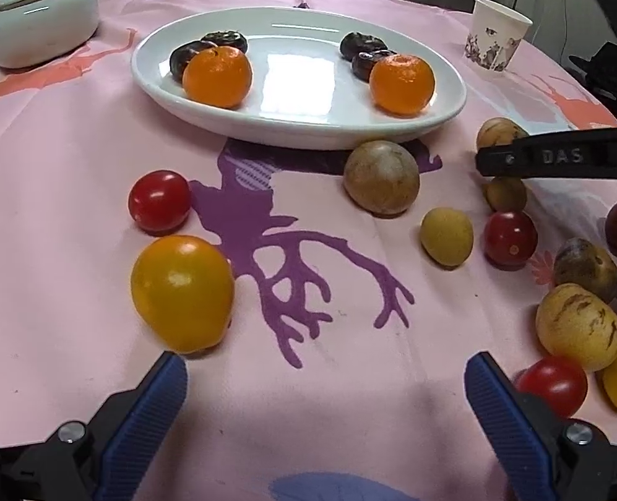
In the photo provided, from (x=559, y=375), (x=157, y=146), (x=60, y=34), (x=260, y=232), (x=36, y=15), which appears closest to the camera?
(x=559, y=375)

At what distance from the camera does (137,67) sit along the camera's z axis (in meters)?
0.213

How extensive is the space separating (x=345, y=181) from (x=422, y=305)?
75 millimetres

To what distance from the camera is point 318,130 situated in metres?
0.182

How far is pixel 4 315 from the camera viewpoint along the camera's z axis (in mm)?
126

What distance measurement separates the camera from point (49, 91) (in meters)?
0.243

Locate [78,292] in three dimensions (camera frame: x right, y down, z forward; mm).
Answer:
(-99, 18, 142)

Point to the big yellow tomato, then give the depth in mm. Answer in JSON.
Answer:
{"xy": [182, 294], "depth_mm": 119}

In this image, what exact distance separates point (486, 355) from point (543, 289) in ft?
0.339

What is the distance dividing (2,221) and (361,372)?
197 mm

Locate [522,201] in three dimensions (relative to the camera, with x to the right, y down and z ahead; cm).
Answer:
(13.0, -3.0, 20.5)

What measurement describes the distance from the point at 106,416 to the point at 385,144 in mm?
169

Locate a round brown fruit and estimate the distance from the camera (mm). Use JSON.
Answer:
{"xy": [382, 177], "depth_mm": 179}

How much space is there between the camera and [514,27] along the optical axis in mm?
315

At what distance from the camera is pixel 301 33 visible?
33.5cm

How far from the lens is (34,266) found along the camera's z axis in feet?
0.475

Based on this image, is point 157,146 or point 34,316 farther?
point 157,146

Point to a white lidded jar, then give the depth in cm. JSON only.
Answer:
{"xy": [43, 18], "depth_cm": 25.3}

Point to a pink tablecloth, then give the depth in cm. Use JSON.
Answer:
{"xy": [15, 229], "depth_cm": 15.5}

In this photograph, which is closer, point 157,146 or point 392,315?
point 392,315

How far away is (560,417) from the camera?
7.2cm
